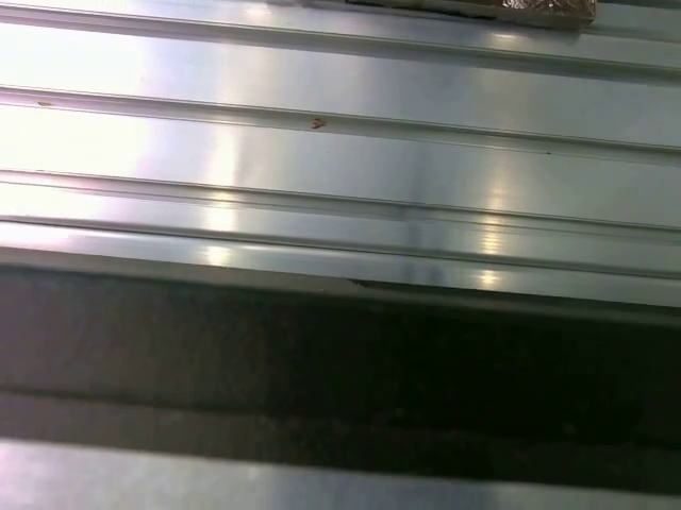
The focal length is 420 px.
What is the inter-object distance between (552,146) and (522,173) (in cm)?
2.0

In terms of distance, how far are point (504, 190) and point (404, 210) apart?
0.051m

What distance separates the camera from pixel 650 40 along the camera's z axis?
0.675 feet

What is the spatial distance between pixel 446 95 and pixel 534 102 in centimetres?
4.4

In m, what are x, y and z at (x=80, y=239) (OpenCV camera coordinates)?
(-0.126, -0.010, 0.206)

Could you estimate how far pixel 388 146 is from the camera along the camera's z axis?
208 millimetres

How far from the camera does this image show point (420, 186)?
0.688 feet

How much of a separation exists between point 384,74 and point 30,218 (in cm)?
18.8

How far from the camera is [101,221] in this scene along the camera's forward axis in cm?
20.7

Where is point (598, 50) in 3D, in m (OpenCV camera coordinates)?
(0.128, -0.103, 0.205)

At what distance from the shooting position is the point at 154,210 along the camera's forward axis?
0.208 m

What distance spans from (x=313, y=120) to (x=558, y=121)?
121 mm

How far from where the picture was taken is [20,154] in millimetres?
205

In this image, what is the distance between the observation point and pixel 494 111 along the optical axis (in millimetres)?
206

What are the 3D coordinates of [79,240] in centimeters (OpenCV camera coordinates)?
(-12.7, -0.9, 20.6)

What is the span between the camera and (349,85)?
20.5 centimetres

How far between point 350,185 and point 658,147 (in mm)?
154

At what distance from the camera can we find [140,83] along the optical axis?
0.204 m
